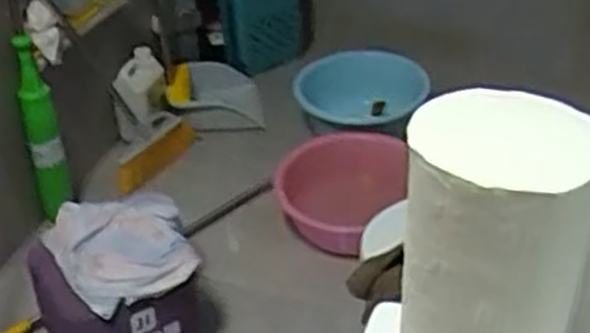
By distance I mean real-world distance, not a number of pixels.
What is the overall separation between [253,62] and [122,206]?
3.196 ft

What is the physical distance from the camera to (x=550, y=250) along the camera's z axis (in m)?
0.448

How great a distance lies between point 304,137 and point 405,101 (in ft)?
0.926

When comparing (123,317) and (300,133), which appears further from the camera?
(300,133)

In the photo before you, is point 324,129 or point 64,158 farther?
point 324,129

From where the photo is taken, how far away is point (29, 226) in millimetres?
1906

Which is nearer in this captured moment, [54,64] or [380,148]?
[54,64]

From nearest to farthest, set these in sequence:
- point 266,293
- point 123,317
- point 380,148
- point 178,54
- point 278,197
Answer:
1. point 123,317
2. point 266,293
3. point 278,197
4. point 380,148
5. point 178,54

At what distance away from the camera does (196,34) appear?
2438mm

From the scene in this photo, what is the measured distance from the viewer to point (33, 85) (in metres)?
1.857

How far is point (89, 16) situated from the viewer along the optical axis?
81.20 inches

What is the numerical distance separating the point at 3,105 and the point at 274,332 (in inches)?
29.82

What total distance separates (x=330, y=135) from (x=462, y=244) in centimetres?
179.4

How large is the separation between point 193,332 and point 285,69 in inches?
45.31

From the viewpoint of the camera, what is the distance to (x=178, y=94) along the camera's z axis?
7.689 ft

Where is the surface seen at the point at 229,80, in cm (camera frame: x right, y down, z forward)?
(-19.0, -24.9, 246.7)

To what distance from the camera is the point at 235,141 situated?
2.375 meters

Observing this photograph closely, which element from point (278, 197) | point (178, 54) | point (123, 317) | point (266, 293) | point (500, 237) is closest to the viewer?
point (500, 237)

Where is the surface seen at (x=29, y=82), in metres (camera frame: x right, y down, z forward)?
(-0.584, -0.184, 1.857)

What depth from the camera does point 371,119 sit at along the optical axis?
86.39 inches

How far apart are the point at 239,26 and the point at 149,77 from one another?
37.1 cm

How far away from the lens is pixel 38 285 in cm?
161.1

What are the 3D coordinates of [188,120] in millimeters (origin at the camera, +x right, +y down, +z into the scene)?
(-293, -126, 2348)
